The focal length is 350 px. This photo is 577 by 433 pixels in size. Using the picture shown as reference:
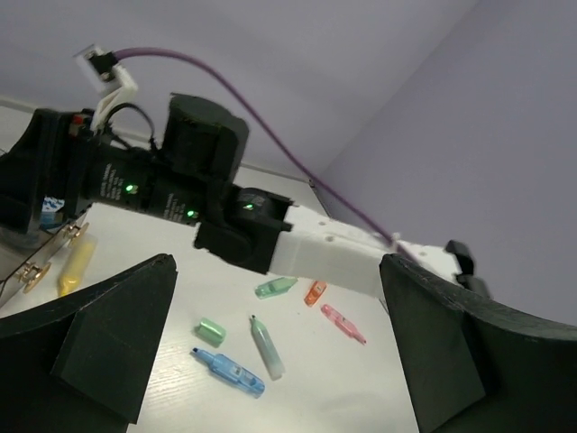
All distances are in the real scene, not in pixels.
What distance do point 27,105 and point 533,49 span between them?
1.003 meters

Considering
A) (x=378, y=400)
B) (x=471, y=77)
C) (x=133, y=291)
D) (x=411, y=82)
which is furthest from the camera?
(x=411, y=82)

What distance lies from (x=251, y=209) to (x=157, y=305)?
7.94 inches

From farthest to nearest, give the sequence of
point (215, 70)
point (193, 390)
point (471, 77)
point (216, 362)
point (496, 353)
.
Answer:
1. point (471, 77)
2. point (215, 70)
3. point (216, 362)
4. point (193, 390)
5. point (496, 353)

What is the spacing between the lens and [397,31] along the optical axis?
0.824 meters

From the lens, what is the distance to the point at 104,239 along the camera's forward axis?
0.508m

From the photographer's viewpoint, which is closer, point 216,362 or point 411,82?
point 216,362

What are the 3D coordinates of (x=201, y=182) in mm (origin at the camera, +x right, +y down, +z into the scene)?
(-80, -35, 317)

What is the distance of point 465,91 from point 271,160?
518 millimetres

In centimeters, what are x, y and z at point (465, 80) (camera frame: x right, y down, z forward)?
(42.3, -34.1, 84.6)

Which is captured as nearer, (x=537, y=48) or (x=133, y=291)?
(x=133, y=291)

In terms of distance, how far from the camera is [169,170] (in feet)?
1.029

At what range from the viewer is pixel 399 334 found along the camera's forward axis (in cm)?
12.9

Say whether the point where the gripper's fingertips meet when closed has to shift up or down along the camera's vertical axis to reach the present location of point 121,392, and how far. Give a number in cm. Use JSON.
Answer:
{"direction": "down", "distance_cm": 3.5}

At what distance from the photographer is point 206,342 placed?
50.4 centimetres

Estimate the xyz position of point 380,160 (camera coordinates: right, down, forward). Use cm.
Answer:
(25.2, -17.4, 99.7)

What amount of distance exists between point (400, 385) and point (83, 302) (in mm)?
746

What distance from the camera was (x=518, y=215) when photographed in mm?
745

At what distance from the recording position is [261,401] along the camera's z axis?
49.5 cm

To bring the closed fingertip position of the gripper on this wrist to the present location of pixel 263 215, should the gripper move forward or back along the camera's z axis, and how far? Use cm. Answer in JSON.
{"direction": "forward", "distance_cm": 18.0}

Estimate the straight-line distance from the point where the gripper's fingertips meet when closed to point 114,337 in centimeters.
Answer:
6.9

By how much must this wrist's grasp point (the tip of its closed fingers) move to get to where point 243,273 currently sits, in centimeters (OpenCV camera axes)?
(-8.0, 7.9, 49.6)

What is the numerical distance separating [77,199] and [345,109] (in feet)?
2.610

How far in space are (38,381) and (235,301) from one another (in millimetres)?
529

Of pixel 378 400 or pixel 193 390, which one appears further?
pixel 378 400

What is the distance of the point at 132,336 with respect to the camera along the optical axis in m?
0.111

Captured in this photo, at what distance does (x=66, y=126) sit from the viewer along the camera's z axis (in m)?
0.267
